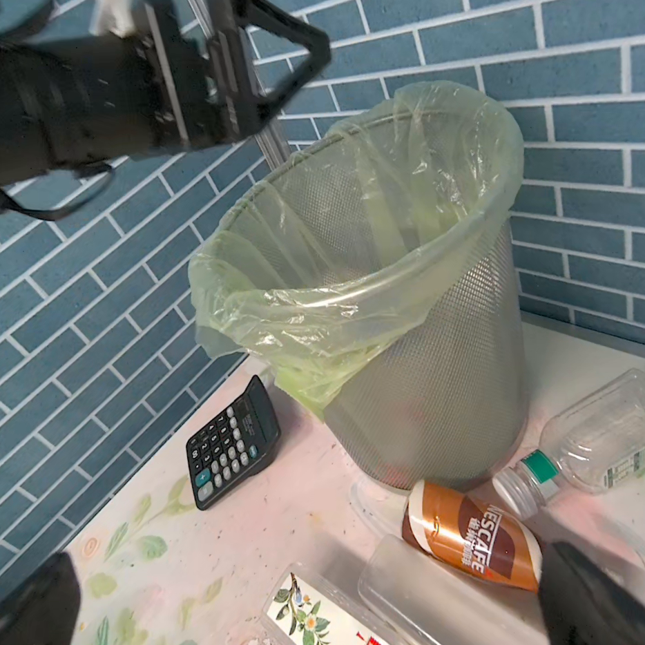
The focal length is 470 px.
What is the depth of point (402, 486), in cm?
48.6
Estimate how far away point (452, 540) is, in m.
0.392
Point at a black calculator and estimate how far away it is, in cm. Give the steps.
Position in the image: (230, 449)
Opposite edges: (192, 486), (272, 408)
Apparent size = sqrt((272 - 192)^2 + (486 - 408)^2) = 112 px
True size: about 14.3 cm
Distance from the camera = focal length * true size / apparent size = 470 * 14.3 / 112 = 60.0 cm
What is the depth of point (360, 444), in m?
0.452
